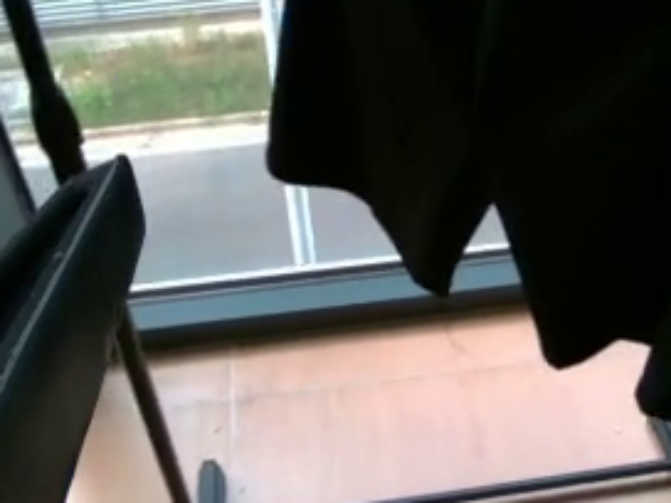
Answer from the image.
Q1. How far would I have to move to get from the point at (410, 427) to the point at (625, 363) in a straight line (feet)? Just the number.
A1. 1.3

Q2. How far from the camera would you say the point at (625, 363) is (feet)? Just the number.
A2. 4.5

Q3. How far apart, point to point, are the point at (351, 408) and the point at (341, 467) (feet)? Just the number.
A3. 0.4

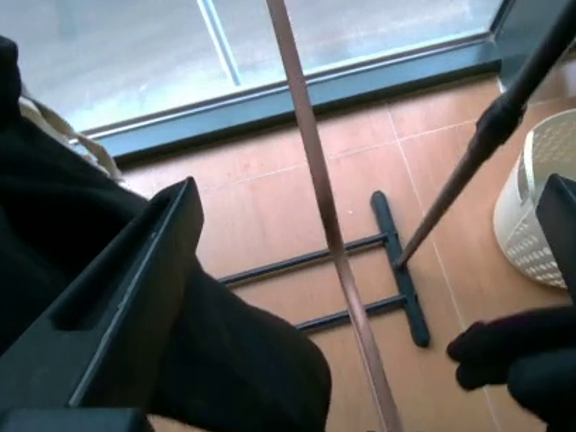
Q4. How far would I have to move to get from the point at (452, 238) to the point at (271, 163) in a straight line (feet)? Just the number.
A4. 1.7

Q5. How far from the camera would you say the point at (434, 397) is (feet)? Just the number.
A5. 3.3

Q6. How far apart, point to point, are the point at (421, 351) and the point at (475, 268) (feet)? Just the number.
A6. 0.8

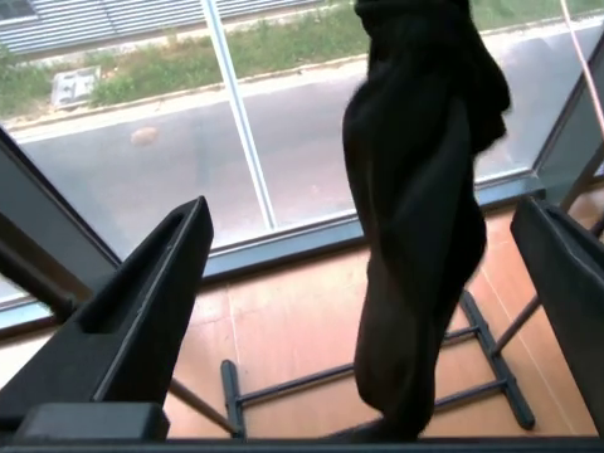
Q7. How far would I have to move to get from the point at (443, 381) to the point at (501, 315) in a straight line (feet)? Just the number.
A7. 0.9

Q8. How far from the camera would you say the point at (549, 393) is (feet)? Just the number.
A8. 3.3

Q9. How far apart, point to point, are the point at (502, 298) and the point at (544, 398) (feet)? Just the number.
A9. 1.0

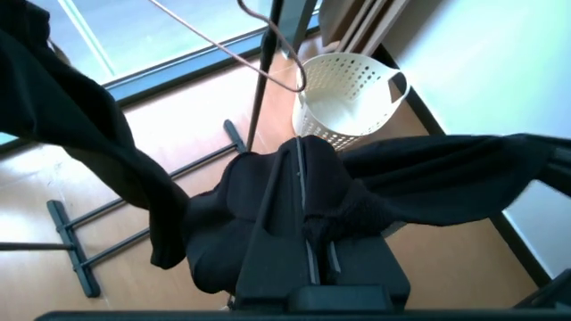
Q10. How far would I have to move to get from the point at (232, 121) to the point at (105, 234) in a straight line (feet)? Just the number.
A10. 2.2

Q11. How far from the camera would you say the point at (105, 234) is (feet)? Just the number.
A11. 3.6

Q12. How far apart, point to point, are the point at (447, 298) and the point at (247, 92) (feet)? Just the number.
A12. 4.3

